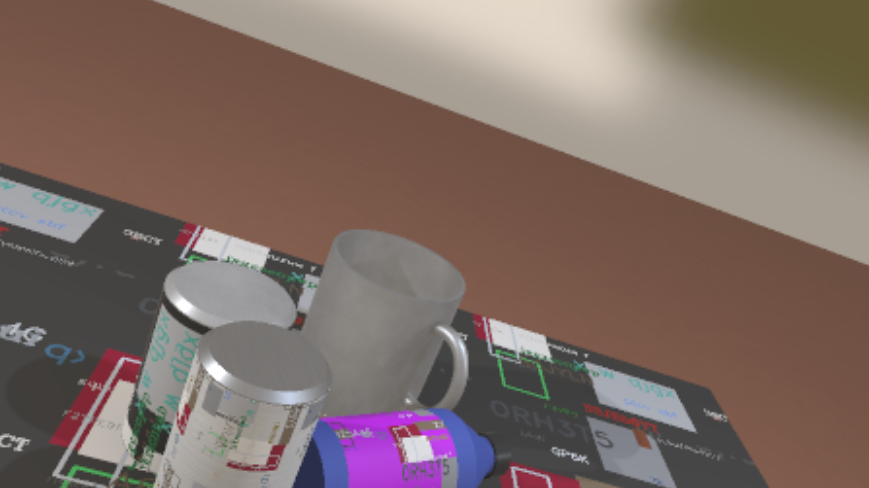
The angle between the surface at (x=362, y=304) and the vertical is 0 deg.
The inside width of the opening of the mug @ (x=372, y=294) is 9.4 centimetres.
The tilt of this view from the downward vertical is 69 deg.
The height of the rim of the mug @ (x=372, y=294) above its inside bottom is 10.0 centimetres.
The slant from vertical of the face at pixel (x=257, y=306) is 90 deg.
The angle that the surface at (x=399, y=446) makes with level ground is 24 deg.
